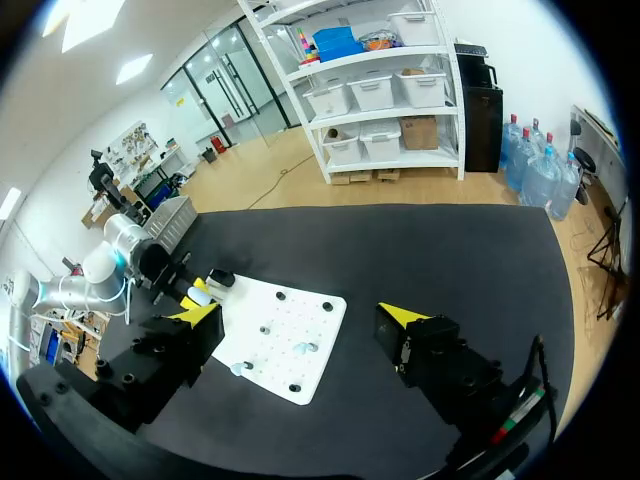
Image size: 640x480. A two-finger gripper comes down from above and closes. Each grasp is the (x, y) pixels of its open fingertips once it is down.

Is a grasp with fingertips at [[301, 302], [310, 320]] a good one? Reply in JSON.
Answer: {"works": false, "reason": "misses"}

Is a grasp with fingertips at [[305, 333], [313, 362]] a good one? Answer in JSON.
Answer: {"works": true}

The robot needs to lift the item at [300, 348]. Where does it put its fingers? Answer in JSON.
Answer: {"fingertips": [[303, 337], [311, 359]]}

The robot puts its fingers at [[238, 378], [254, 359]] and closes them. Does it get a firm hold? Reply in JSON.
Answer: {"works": true}

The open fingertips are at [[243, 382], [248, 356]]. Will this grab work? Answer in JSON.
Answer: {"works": true}

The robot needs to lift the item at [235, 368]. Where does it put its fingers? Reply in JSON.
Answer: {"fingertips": [[243, 382], [248, 357]]}

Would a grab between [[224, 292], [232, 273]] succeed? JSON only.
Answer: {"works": true}

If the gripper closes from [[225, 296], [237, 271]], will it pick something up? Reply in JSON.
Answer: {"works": true}

